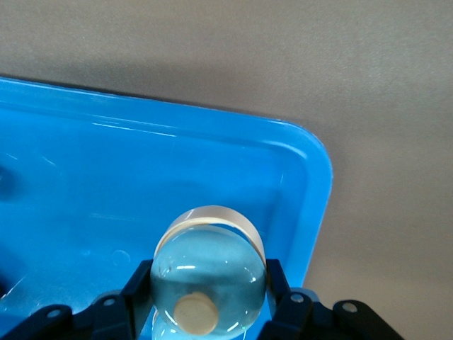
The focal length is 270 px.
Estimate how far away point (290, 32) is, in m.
0.164
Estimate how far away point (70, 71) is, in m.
0.179
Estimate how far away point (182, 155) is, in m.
0.191
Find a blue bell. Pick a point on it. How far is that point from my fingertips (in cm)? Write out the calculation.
Where the fingertips would meet: at (209, 270), depth ≈ 16.4 cm
Blue bell: at (209, 276), depth ≈ 11.9 cm
Forward = object depth - fingertip depth = 11.9 - 16.4 = -4.5 cm
Right of the fingertips ≈ 0.3 cm
Down from the fingertips ≈ -1.4 cm
Straight-line distance = √(forward² + right² + down²) = √((-4.5)² + 0.3² + (-1.4)²) = 4.7 cm
